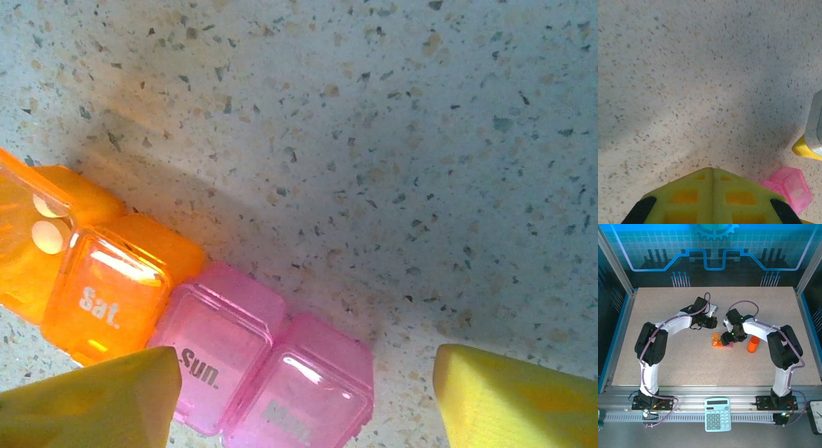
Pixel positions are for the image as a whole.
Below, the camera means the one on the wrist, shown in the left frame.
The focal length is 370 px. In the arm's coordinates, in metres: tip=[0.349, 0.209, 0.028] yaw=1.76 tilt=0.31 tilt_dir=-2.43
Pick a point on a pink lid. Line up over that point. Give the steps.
Pink lid: at (217, 347)
Going straight down, the gripper lands at: (305, 363)
Offset right in the picture ≈ -0.022 m
Offset up in the picture ≈ 0.005 m
Picture right, in the arm's axes = (cos(yaw), sin(yaw)) = (cos(1.76), sin(1.76)) = (-0.188, 0.982)
Picture up, in the arm's axes = (-sin(yaw), cos(yaw)) = (-0.982, -0.188)
Move = offset right × picture right + offset up × picture up = -0.022 × (-0.188, 0.982) + 0.005 × (-0.982, -0.188) = (-0.001, -0.023) m
New position = tip + move = (0.349, 0.209) + (-0.001, -0.023) = (0.348, 0.186) m
Length of the move = √((-0.001)² + (-0.023)²) = 0.023 m
Already lined up (within 0.02 m)? 0.023 ≥ 0.02, so no
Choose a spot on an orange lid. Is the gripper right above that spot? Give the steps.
Orange lid: at (107, 299)
Going straight down, the gripper lands at: (305, 363)
Offset right in the picture ≈ -0.052 m
Offset up in the picture ≈ 0.016 m
Picture right, in the arm's axes = (cos(yaw), sin(yaw)) = (cos(1.76), sin(1.76)) = (-0.188, 0.982)
Picture up, in the arm's axes = (-sin(yaw), cos(yaw)) = (-0.982, -0.188)
Move = offset right × picture right + offset up × picture up = -0.052 × (-0.188, 0.982) + 0.016 × (-0.982, -0.188) = (-0.006, -0.054) m
New position = tip + move = (0.349, 0.209) + (-0.006, -0.054) = (0.343, 0.155) m
Length of the move = √((-0.006)² + (-0.054)²) = 0.054 m
Lined up (within 0.02 m)? 0.054 ≥ 0.02, so no
